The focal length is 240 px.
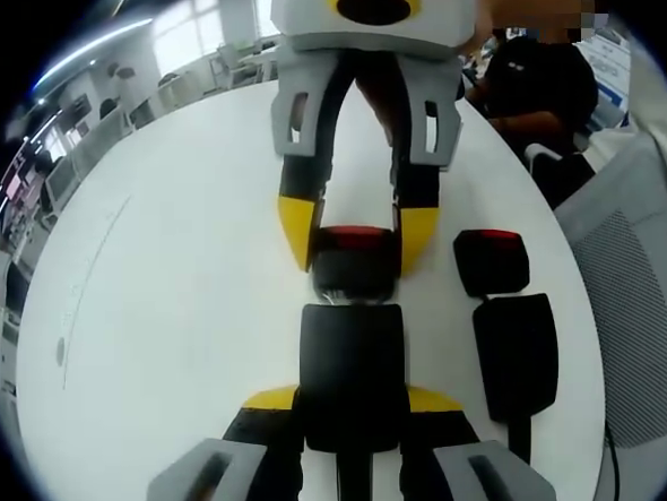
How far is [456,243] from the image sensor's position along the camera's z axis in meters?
0.155

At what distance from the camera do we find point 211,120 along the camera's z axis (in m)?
0.378

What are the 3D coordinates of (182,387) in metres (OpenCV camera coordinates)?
(-0.105, 0.089, 0.120)

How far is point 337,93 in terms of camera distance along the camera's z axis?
11.8 centimetres

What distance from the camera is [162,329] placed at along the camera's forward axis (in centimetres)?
14.5

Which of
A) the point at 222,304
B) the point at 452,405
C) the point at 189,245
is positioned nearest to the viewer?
the point at 452,405

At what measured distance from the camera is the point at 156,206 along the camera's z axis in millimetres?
235

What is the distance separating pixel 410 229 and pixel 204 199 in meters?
0.209

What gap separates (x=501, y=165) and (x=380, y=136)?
0.523 feet

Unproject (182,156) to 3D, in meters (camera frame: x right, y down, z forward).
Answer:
(-0.235, -0.151, 0.300)

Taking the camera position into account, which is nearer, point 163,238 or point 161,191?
point 163,238

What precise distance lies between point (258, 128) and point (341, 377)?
342 millimetres

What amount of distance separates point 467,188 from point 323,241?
16.3 cm

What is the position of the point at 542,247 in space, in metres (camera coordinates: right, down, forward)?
(0.196, -0.009, 0.164)

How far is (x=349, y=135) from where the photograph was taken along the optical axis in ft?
0.895

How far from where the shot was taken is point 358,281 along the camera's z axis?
0.444 ft

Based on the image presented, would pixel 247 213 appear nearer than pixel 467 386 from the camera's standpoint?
No

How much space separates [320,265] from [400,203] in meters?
0.059

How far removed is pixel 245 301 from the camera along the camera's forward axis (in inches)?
6.09

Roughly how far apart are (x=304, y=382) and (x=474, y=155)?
0.992ft

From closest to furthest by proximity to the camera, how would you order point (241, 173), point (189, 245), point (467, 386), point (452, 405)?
1. point (452, 405)
2. point (467, 386)
3. point (189, 245)
4. point (241, 173)

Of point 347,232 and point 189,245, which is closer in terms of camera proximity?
point 347,232

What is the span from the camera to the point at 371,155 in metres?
0.243
